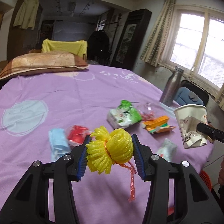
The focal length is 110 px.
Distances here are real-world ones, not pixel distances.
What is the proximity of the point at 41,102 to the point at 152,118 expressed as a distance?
1.187 feet

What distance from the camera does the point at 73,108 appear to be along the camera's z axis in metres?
0.306

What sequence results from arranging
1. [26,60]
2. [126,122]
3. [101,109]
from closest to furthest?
[126,122] → [101,109] → [26,60]

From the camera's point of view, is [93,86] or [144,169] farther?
[93,86]

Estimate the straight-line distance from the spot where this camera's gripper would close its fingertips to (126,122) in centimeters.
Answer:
13.4

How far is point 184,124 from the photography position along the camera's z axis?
179 mm

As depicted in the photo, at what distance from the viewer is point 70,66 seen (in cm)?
57.9

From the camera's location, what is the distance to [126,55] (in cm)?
178.8

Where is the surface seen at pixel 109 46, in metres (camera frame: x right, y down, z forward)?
(-0.061, -1.617, 2.280)

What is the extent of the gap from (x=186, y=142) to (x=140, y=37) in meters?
1.982

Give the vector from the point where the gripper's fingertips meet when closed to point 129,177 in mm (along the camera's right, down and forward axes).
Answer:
(34, 93, 43)

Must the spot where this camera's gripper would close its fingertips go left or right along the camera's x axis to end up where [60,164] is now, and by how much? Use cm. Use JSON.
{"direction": "left", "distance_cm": 3.7}

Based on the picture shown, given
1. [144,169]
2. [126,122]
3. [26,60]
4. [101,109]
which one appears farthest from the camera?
[26,60]

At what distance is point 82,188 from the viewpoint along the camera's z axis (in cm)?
13.6

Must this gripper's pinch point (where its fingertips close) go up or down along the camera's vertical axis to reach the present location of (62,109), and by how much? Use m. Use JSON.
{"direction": "up", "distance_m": 0.040}

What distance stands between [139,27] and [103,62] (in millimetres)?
1314

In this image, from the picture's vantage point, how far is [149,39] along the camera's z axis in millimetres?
1261

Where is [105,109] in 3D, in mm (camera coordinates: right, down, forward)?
(-19, -9, 344)

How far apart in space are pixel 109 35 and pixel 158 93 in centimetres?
246.0

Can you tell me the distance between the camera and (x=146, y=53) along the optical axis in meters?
1.343

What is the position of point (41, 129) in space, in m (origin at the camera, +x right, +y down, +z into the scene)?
(-0.168, 0.042, 0.211)

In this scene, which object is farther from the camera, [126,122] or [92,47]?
[92,47]

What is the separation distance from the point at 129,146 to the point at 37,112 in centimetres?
27.9

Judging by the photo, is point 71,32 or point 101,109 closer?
point 101,109

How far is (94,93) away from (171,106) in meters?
0.400

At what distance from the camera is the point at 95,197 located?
0.128 meters

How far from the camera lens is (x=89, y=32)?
3844 millimetres
